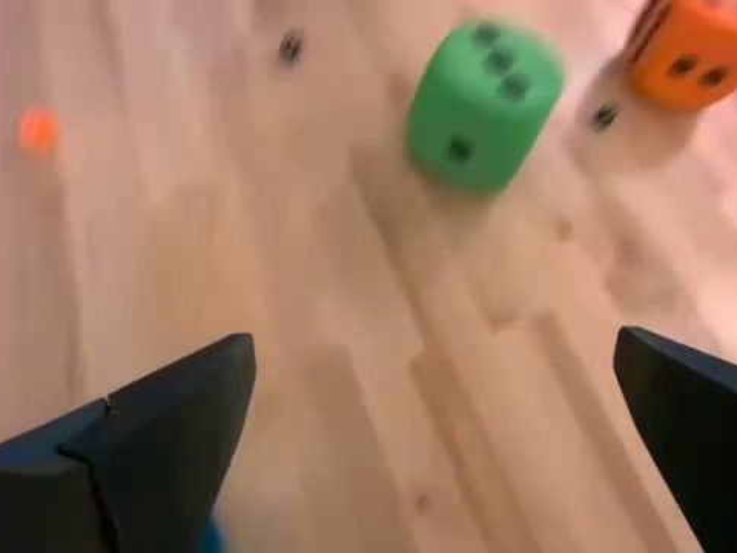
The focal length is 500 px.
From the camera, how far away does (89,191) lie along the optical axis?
0.321 meters

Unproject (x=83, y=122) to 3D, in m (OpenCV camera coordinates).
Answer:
(-0.190, -0.103, 0.344)

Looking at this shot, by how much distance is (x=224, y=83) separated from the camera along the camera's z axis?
0.371 m

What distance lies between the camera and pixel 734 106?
41.8cm

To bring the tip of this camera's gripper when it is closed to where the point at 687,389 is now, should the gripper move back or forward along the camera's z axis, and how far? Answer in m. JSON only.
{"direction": "back", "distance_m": 0.027}

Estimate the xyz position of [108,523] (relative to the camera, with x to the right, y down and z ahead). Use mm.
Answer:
(-32, 30, 64)

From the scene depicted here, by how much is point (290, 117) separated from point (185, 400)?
31.4 centimetres

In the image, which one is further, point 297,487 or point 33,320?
point 33,320

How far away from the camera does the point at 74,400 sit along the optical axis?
26.5 cm

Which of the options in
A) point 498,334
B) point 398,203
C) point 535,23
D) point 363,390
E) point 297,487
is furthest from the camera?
point 535,23

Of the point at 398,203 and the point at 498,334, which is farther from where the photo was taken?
the point at 398,203

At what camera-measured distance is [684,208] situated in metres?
0.362

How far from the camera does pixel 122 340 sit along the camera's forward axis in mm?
281

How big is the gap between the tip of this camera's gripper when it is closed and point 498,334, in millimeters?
205

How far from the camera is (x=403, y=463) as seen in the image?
0.265m

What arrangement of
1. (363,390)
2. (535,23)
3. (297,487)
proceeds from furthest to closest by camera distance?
(535,23) > (363,390) > (297,487)

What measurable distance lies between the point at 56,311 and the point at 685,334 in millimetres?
381

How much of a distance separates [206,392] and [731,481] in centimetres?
8.5

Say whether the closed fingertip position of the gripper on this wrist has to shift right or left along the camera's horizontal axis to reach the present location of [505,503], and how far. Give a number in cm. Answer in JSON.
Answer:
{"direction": "right", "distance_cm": 5.5}

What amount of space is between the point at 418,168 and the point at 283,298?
13.5 cm

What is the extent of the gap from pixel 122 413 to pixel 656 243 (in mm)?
367

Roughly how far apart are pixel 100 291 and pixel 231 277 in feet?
0.235

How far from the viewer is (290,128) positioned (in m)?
0.359

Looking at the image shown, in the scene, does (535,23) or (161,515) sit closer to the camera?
(161,515)

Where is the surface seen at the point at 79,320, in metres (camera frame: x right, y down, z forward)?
(-0.159, 0.024, 0.284)

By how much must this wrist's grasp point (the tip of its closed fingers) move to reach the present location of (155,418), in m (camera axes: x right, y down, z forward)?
(-0.047, 0.002, -0.036)

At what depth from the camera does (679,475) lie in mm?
86
